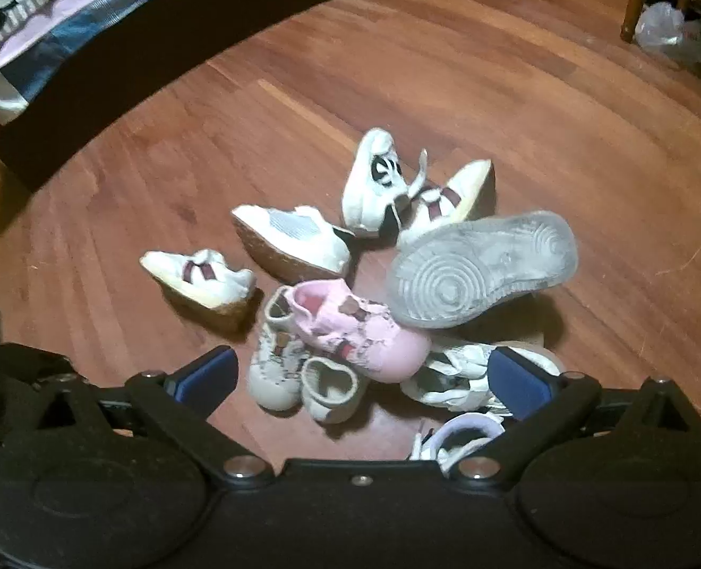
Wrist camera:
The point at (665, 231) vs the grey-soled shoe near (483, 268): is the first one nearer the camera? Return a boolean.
False
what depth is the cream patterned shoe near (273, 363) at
Roughly 38.9 centimeters from the viewpoint.
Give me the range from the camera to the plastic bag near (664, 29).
The depth is 55.9 centimeters.
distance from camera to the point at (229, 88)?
Its depth is about 72.2 centimeters.
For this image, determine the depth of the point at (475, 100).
About 58.1 centimeters.
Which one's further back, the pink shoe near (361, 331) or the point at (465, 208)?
It's the point at (465, 208).
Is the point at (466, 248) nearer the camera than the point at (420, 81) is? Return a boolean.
True
